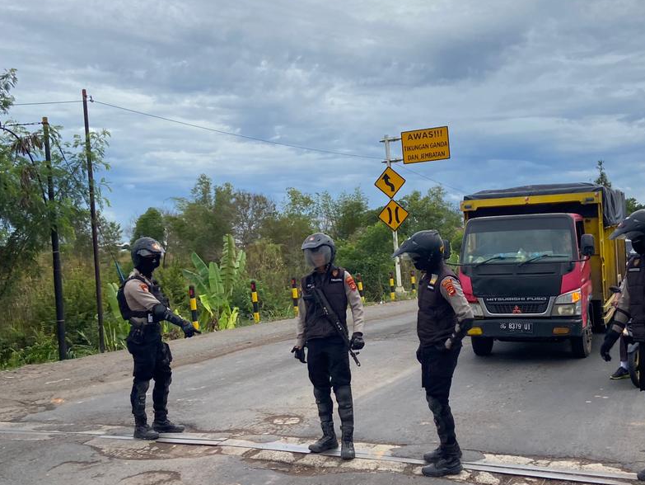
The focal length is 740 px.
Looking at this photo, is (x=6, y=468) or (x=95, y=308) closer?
(x=6, y=468)

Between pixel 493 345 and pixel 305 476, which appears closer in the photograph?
pixel 305 476

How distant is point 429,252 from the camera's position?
5649mm

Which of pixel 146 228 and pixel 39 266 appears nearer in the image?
pixel 39 266

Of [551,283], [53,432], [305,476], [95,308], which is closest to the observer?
[305,476]

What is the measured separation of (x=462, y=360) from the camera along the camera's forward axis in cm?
1084

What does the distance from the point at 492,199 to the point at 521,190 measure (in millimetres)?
679

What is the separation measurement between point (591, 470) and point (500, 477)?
0.70 meters

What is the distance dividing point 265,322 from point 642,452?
13882 millimetres

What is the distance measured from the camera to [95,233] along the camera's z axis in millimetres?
16934

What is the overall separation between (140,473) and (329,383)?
169 cm

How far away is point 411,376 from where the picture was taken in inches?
380

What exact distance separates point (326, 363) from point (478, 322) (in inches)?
180

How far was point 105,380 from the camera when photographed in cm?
1062

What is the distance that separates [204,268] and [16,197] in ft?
26.5

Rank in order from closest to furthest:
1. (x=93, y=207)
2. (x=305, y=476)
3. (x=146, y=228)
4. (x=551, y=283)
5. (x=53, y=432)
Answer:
(x=305, y=476), (x=53, y=432), (x=551, y=283), (x=93, y=207), (x=146, y=228)

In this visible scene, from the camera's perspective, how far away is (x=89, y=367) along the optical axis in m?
11.9

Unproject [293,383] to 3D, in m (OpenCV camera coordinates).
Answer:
(-0.37, 1.83, 9.47)

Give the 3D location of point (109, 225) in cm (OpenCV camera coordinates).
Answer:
(-1141, -88, 3989)

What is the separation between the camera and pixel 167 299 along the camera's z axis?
8813mm

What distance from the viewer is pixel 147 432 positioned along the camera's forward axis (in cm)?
700

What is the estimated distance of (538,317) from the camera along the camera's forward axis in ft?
32.6

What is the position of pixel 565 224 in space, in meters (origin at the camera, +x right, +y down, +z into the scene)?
(3.52, -0.25, 10.60)
